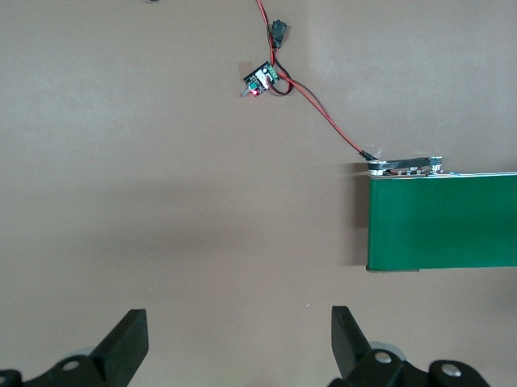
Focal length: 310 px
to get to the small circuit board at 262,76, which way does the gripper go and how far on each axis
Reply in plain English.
12 millimeters right, 225 millimeters up and 360 millimeters forward to get there.

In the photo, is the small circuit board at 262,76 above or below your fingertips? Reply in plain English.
In the photo, the small circuit board at 262,76 is above the fingertips.

